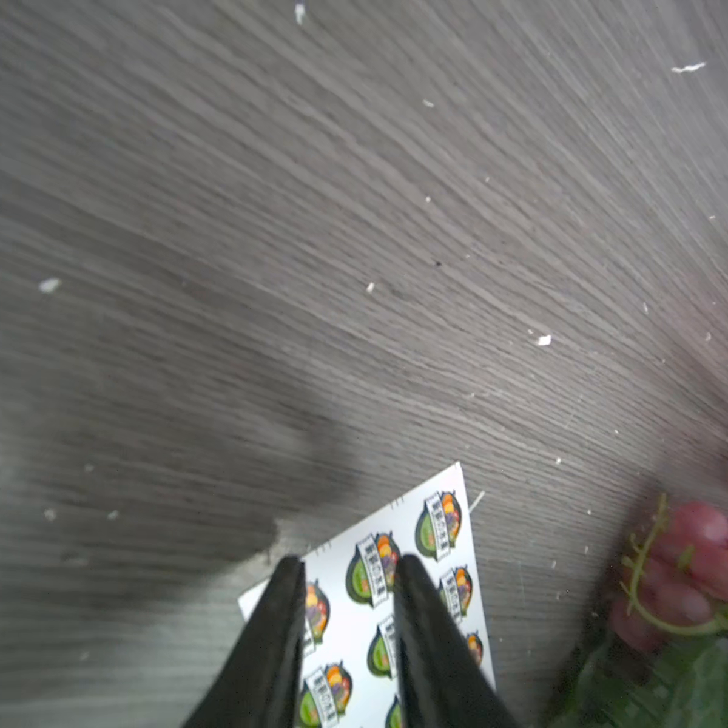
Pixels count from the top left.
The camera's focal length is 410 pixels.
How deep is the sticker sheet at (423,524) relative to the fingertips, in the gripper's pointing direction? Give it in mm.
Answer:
24
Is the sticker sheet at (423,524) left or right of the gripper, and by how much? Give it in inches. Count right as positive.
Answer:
1
